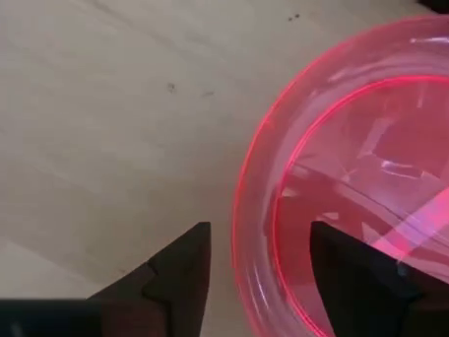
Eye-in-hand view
1. Depth estimate for the pink plate @ (405, 187), please. Report lengths in millimeters. No need to be exact. Use a full sentence.
Seen from the camera, the pink plate @ (405, 187) lies at a depth of 119 millimeters.
2. Left or right: where is the pink plate @ (405, 187) relative to the jaws? Use a full sentence.
With respect to the fingers, the pink plate @ (405, 187) is located on the right.
